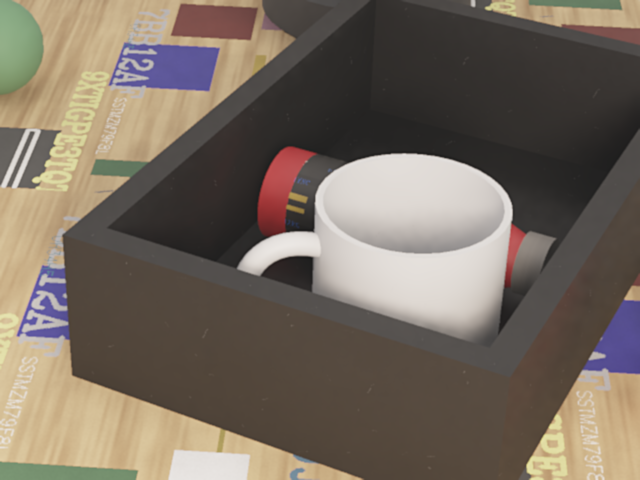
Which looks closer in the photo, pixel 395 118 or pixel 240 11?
pixel 395 118

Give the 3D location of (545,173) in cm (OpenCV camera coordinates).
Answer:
(12.3, -3.6, 85.4)

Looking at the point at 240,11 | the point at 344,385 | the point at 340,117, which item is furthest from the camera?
the point at 240,11

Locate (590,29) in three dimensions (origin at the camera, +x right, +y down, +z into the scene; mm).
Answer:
(175, -136, 1015)

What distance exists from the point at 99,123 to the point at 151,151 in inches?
1.73

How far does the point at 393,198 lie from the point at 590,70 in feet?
0.598

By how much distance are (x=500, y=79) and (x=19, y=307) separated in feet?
0.966

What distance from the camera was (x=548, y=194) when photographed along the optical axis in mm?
835

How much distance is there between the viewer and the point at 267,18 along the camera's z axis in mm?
1013

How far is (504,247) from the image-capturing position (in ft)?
2.148

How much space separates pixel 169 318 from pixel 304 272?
0.128 m

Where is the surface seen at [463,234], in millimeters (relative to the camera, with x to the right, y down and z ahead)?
(65, -2, 705)

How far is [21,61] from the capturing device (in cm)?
88.7

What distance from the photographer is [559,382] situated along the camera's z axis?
672 millimetres

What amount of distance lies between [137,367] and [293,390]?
7.7 centimetres

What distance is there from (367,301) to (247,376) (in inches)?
2.30

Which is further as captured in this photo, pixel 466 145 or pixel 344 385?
pixel 466 145

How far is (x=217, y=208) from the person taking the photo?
75.7 cm

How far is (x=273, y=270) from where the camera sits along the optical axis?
30.19 inches

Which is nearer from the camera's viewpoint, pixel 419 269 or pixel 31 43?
pixel 419 269

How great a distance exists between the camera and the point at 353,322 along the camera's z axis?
2.005 ft

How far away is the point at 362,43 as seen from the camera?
87.0 centimetres

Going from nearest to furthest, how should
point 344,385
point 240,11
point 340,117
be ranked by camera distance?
point 344,385 < point 340,117 < point 240,11
